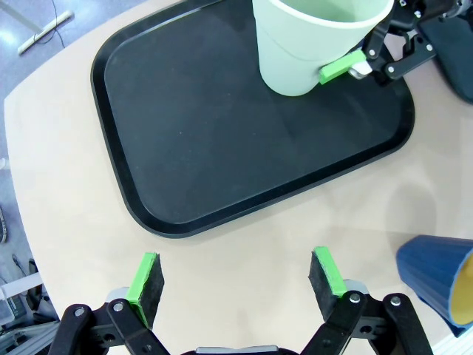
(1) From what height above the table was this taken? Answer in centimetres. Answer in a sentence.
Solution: The camera is at 27.9 centimetres.
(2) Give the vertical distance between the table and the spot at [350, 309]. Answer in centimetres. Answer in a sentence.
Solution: It's 18.8 centimetres up.
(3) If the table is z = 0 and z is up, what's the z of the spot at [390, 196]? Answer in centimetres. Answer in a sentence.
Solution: Its height is 0.0 centimetres.
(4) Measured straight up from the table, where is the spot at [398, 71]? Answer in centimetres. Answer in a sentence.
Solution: Its height is 11.1 centimetres.
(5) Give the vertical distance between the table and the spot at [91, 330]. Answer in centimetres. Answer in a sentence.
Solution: Its height is 19.6 centimetres.
